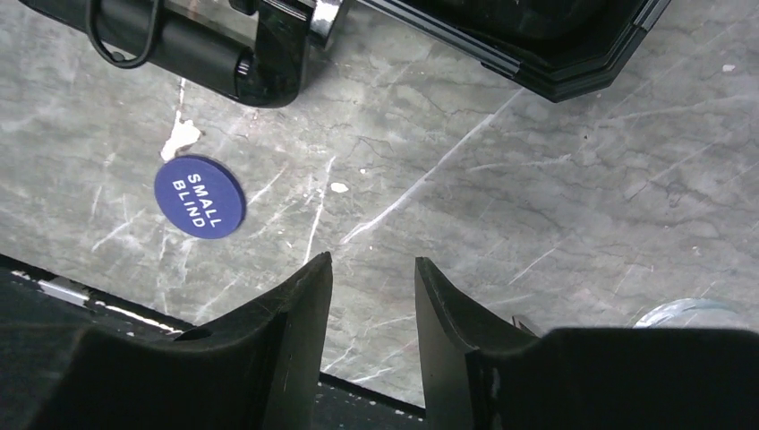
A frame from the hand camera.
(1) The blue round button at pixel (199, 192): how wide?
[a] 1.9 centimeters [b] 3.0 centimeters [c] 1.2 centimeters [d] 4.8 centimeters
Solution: [d]
